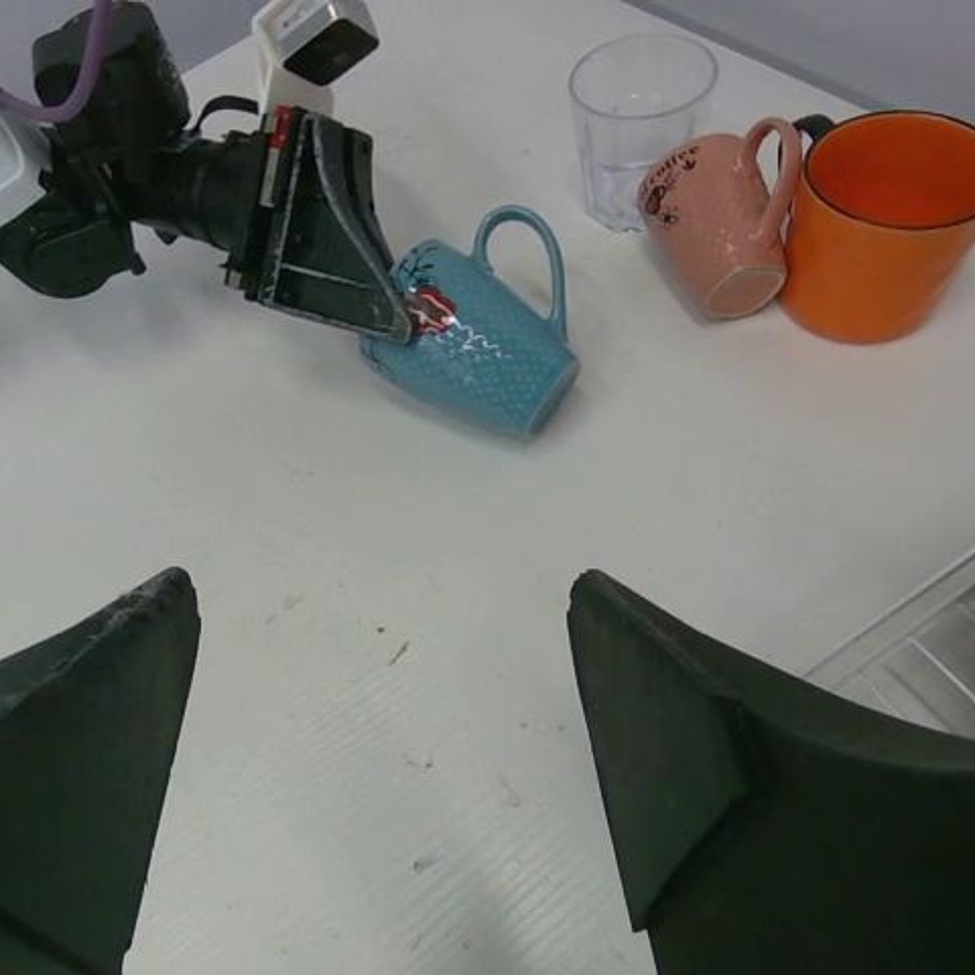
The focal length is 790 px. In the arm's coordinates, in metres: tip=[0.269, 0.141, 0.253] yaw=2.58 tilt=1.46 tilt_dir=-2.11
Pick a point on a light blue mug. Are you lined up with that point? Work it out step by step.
Light blue mug: at (494, 364)
Going straight down, the gripper lands at: (501, 823)
Offset right in the picture ≈ 0.018 m
Offset up in the picture ≈ 0.211 m
Picture right, in the arm's axes = (cos(yaw), sin(yaw)) = (cos(2.58), sin(2.58)) = (-0.846, 0.533)
Picture up, in the arm's axes = (-sin(yaw), cos(yaw)) = (-0.533, -0.846)
Move = offset right × picture right + offset up × picture up = 0.018 × (-0.846, 0.533) + 0.211 × (-0.533, -0.846) = (-0.128, -0.169) m
New position = tip + move = (0.269, 0.141) + (-0.128, -0.169) = (0.141, -0.028) m
Length of the move = √((-0.128)² + (-0.169)²) = 0.212 m
Lined up (within 0.02 m)? 0.212 ≥ 0.02, so no
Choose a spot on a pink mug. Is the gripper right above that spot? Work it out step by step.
Pink mug: at (705, 204)
Going straight down, the gripper lands at: (501, 823)
Offset right in the picture ≈ 0.141 m
Offset up in the picture ≈ 0.299 m
Picture right, in the arm's axes = (cos(yaw), sin(yaw)) = (cos(2.58), sin(2.58)) = (-0.846, 0.533)
Picture up, in the arm's axes = (-sin(yaw), cos(yaw)) = (-0.533, -0.846)
Move = offset right × picture right + offset up × picture up = 0.141 × (-0.846, 0.533) + 0.299 × (-0.533, -0.846) = (-0.279, -0.178) m
New position = tip + move = (0.269, 0.141) + (-0.279, -0.178) = (-0.010, -0.037) m
Length of the move = √((-0.279)² + (-0.178)²) = 0.331 m
Lined up (within 0.02 m)? 0.331 ≥ 0.02, so no
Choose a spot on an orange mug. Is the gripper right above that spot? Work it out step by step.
Orange mug: at (900, 187)
Going straight down, the gripper lands at: (501, 823)
Offset right in the picture ≈ 0.243 m
Offset up in the picture ≈ 0.299 m
Picture right, in the arm's axes = (cos(yaw), sin(yaw)) = (cos(2.58), sin(2.58)) = (-0.846, 0.533)
Picture up, in the arm's axes = (-sin(yaw), cos(yaw)) = (-0.533, -0.846)
Move = offset right × picture right + offset up × picture up = 0.243 × (-0.846, 0.533) + 0.299 × (-0.533, -0.846) = (-0.365, -0.123) m
New position = tip + move = (0.269, 0.141) + (-0.365, -0.123) = (-0.096, 0.018) m
Length of the move = √((-0.365)² + (-0.123)²) = 0.385 m
Lined up (within 0.02 m)? 0.385 ≥ 0.02, so no
